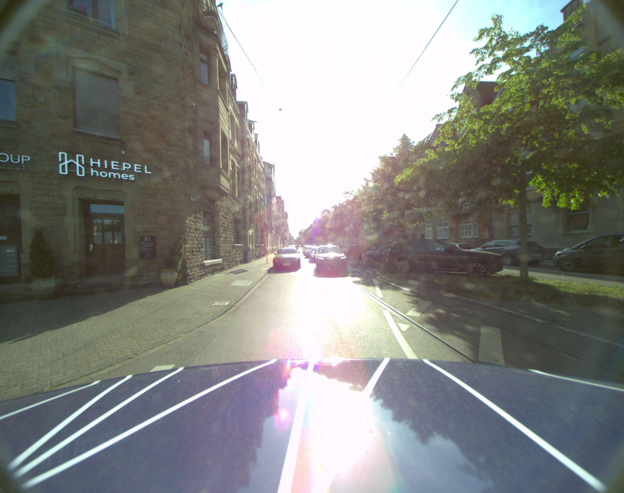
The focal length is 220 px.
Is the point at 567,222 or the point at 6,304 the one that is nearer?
the point at 6,304

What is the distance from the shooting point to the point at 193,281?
8837mm

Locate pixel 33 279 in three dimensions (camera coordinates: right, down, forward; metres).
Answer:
(-7.68, 0.83, 6.01)

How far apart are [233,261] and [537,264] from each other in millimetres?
19190

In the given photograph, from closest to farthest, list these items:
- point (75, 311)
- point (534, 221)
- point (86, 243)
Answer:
point (75, 311), point (86, 243), point (534, 221)

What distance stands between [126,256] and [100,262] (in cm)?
103

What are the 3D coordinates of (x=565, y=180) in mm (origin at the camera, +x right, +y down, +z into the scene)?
(7309, -1980, 6340)

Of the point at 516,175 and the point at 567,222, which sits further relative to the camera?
the point at 567,222

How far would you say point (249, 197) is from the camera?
1970 centimetres

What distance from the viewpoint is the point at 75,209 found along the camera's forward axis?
22.6ft

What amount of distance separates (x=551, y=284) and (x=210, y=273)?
1403 cm

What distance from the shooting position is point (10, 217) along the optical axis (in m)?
6.46

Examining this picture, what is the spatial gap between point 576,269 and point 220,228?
58.7 ft

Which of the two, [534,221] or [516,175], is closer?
[516,175]

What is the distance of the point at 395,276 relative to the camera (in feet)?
33.9

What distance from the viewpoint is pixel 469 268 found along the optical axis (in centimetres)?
898

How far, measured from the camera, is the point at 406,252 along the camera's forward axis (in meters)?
10.6

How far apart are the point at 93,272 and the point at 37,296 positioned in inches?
59.9

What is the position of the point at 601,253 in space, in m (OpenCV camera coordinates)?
(12.33, 0.19, 9.37)

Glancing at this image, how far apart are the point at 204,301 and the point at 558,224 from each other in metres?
21.7

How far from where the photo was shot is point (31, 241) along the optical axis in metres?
6.31

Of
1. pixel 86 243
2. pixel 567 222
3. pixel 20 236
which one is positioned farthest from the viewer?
pixel 567 222

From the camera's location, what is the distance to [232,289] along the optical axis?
8.40 meters
